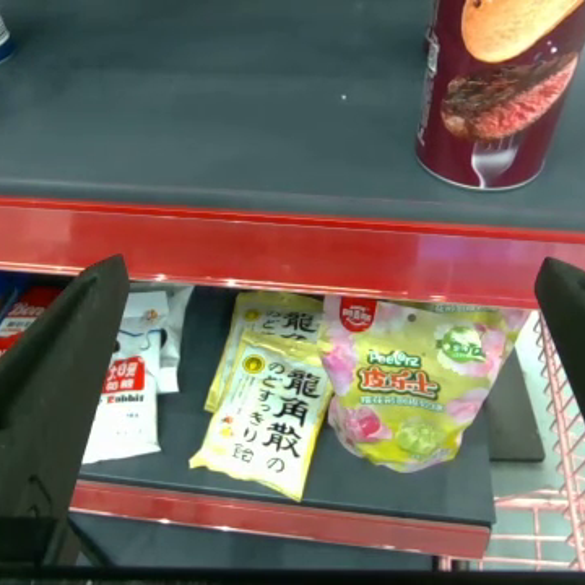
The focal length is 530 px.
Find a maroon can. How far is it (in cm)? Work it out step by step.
Position in the image: (502, 82)
Endpoints: (427, 82), (562, 97)
Apparent size = √((562 - 427)² + (97 - 82)²) = 136 px
Real size ≈ 5.9 cm
Distance = focal length × real size / apparent size = 530 × 5.9 / 136 = 23.0 cm
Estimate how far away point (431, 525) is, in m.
0.564
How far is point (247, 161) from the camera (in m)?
0.289
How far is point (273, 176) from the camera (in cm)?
27.8
